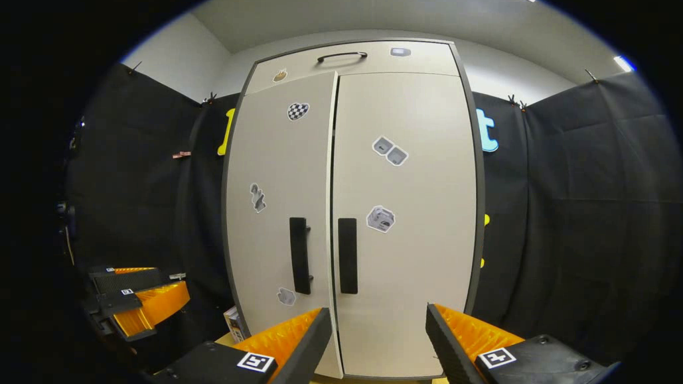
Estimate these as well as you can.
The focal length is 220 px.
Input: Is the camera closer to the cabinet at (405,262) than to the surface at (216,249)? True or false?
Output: True.
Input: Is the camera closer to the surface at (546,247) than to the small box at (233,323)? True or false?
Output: False.
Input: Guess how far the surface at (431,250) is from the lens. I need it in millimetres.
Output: Approximately 323 millimetres.
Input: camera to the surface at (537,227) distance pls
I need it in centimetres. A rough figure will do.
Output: Approximately 72 centimetres.
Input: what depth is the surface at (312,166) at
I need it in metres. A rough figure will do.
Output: Approximately 0.36 metres.
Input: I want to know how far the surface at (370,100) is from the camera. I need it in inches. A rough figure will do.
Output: Approximately 15 inches.
